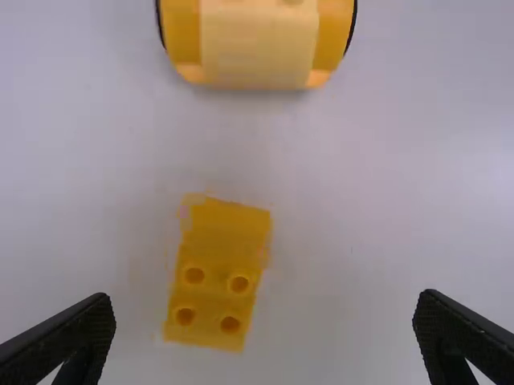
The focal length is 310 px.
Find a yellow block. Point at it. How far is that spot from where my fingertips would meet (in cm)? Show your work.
Where the fingertips would meet: at (265, 309), depth: about 9.5 cm
Yellow block: at (217, 272), depth: about 10.9 cm
Ahead = object depth - fingertip depth = 10.9 - 9.5 = 1.4 cm
Right of the fingertips: about -1.7 cm
Down from the fingertips: about -0.8 cm
Straight-line distance = sqrt(ahead^2 + right^2 + down^2) = sqrt(1.4^2 + (-1.7)^2 + (-0.8)^2) = 2.3 cm
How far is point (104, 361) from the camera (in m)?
0.089
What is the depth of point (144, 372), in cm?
13.9
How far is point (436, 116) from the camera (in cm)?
12.6
